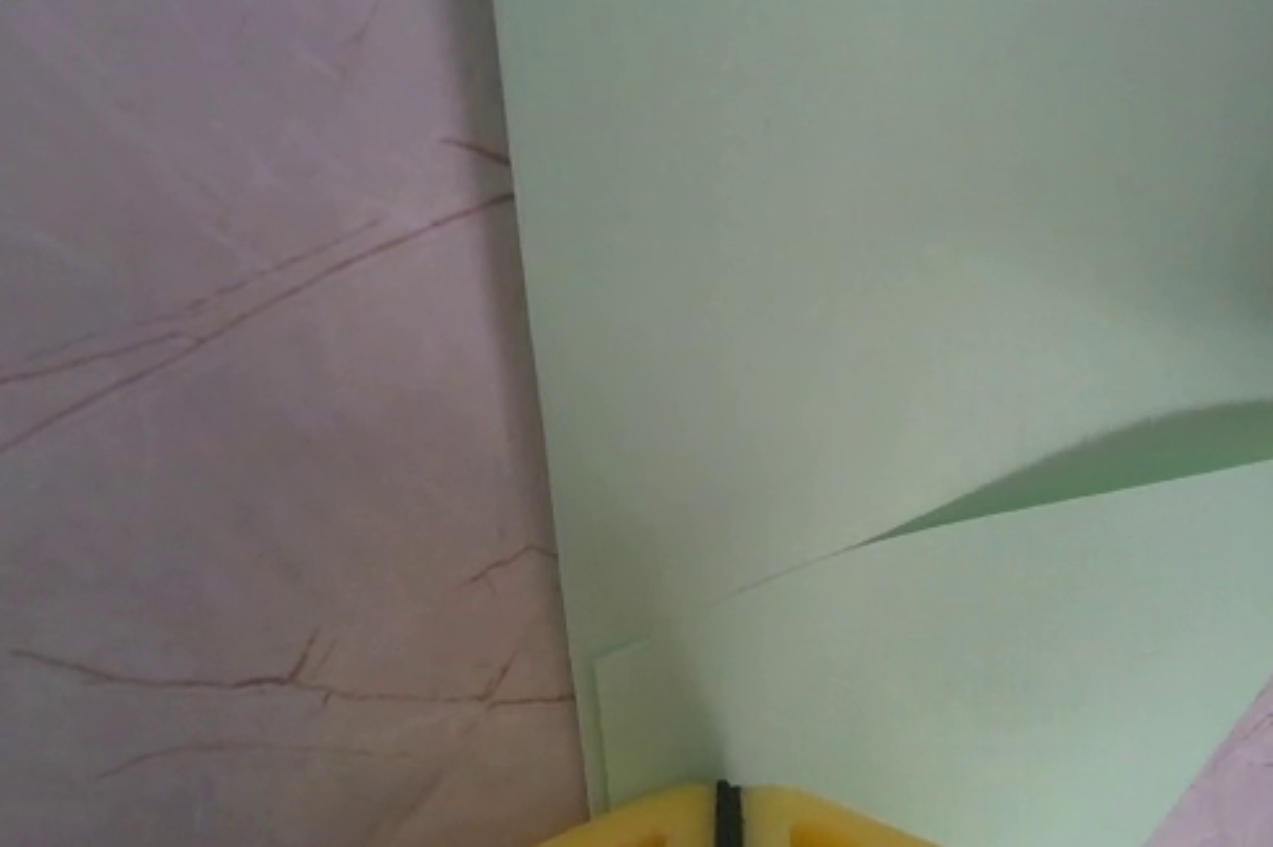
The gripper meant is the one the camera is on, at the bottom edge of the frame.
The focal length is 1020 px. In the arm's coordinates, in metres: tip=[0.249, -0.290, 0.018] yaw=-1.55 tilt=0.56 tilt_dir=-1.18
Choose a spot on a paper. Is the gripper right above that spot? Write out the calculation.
Paper: at (970, 164)
Spot straight below the gripper: (718, 830)
Error right in the image ≈ 0.024 m
Error up in the image ≈ 0.060 m
Image right, in the arm's axes = (cos(yaw), sin(yaw)) = (cos(-1.55), sin(-1.55)) = (0.021, -1.000)
Image up, in the arm's axes = (-sin(yaw), cos(yaw)) = (1.000, 0.021)
Move = error right · image right + error up · image up = 0.024 · (0.021, -1.000) + 0.060 · (1.000, 0.021) = (0.061, -0.023) m
New position = tip + move = (0.249, -0.290) + (0.061, -0.023) = (0.310, -0.313) m
Length of the move = √(0.061² + (-0.023)²) = 0.065 m
Lined up (within 0.02 m)? 0.065 ≥ 0.02, so no
